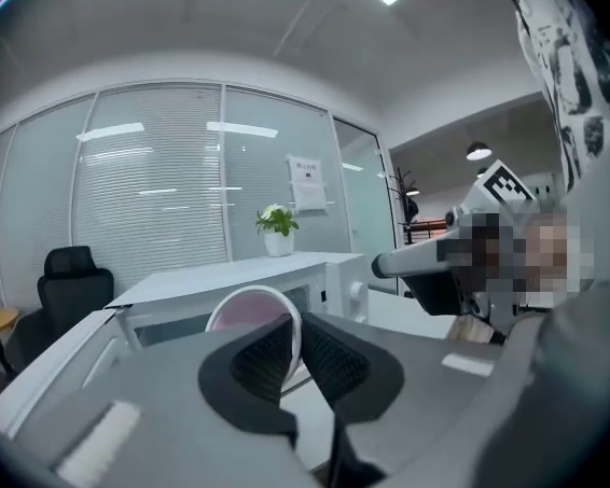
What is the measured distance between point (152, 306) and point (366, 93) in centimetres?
341.3

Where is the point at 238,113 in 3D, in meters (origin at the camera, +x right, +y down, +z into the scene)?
(-0.525, -1.047, 1.019)

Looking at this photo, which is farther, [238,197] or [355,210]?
[355,210]

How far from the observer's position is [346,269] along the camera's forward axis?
310 millimetres

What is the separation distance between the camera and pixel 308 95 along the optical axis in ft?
4.536

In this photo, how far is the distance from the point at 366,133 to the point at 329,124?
0.854m

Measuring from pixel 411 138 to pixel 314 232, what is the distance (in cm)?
199.7

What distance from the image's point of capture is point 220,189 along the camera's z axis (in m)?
0.977

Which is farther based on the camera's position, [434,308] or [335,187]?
[335,187]

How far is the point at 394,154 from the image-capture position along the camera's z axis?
2.202 metres

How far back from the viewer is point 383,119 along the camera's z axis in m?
2.065

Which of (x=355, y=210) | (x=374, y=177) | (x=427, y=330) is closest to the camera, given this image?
(x=427, y=330)

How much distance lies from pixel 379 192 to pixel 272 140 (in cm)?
159.7

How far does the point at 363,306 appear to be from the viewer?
34.3 centimetres

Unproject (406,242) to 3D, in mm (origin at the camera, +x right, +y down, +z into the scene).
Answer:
(1409, -4, 2061)

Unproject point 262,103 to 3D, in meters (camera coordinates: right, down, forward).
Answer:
(-0.365, -1.236, 1.121)

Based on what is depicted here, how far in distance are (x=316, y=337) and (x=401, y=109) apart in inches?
118.40

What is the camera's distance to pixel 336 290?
30.4cm

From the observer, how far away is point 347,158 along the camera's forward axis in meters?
1.743

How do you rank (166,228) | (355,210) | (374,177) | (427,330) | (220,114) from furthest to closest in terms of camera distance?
(374,177), (355,210), (220,114), (166,228), (427,330)

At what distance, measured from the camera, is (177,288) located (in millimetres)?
203

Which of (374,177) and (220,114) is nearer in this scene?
(220,114)

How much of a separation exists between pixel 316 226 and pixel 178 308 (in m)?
1.267
